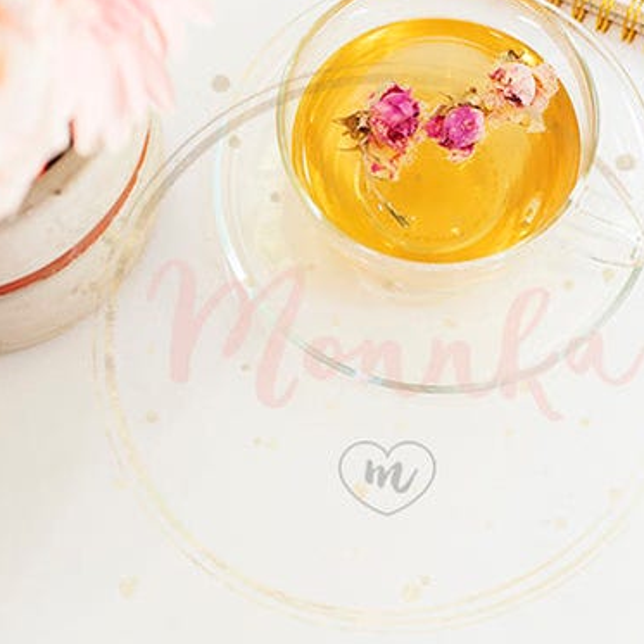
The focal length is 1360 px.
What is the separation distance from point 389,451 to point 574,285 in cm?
12

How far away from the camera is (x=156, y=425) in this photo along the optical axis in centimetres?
61

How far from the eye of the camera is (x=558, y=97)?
0.61 m

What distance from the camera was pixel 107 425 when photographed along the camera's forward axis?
2.02 feet

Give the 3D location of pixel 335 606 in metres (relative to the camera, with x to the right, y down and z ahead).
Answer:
(0.01, 0.13, 0.60)

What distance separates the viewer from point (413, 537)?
60 cm

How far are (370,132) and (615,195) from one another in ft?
0.40

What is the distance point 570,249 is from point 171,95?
1.01 feet

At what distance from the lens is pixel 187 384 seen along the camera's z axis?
2.04 feet

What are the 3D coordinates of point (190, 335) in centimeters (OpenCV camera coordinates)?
(-6, 1, 63)

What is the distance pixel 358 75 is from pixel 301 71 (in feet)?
0.09

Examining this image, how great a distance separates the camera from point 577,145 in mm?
608

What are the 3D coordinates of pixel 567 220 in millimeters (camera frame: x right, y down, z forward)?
(113, -47, 624)

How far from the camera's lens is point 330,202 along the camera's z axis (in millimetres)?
625

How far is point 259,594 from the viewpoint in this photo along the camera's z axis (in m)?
0.60

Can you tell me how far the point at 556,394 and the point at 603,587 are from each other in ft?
0.29

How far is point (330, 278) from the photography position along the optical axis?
2.08ft

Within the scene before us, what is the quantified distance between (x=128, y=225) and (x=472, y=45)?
0.60ft
